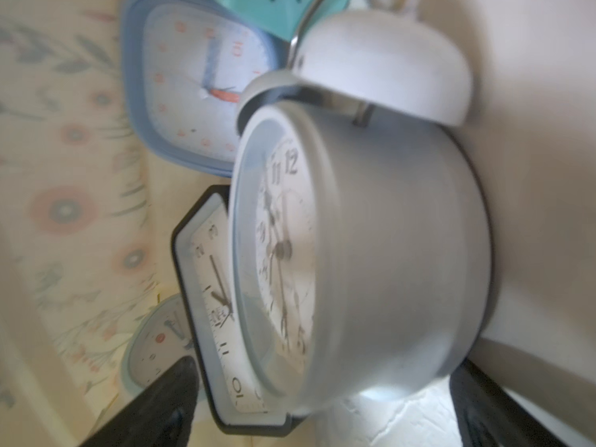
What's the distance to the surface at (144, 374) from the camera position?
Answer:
22.7 cm
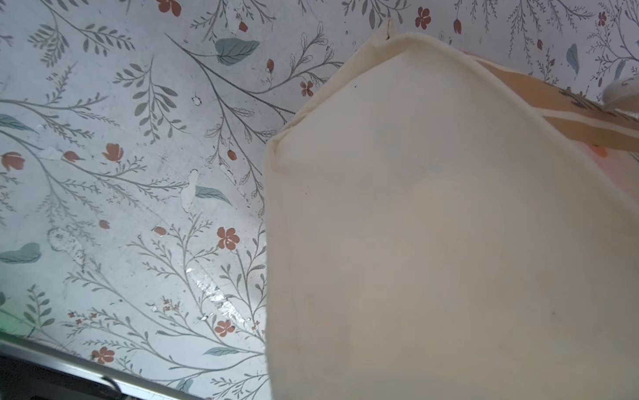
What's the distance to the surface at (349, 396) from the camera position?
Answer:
14.0 cm
